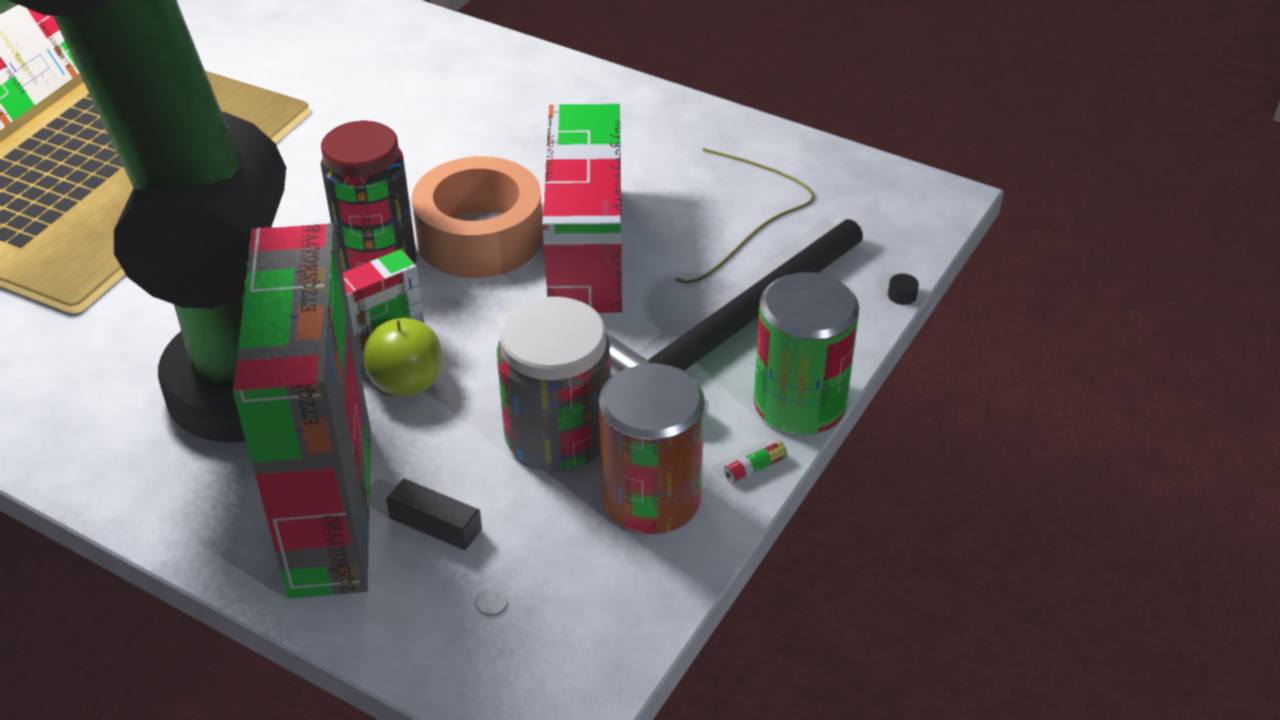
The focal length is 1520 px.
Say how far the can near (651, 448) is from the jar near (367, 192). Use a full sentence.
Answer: The straight-line distance between the can near (651, 448) and the jar near (367, 192) is 0.36 meters.
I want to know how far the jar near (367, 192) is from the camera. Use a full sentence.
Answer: The distance from the camera to the jar near (367, 192) is 1.24 meters.
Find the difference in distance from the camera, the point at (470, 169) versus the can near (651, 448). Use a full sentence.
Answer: The depth of the point at (470, 169) exceeds that of the can near (651, 448) by 0.31 meters.
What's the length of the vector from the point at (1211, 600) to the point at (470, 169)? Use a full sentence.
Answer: In the real scene, the point at (1211, 600) and the point at (470, 169) are separated by 1.32 meters, point to point.
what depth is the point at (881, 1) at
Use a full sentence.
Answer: The point at (881, 1) has a depth from the camera of 3.28 meters.
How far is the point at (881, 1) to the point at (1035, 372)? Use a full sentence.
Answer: Going straight from the point at (881, 1) to the point at (1035, 372) covers 1.16 meters.
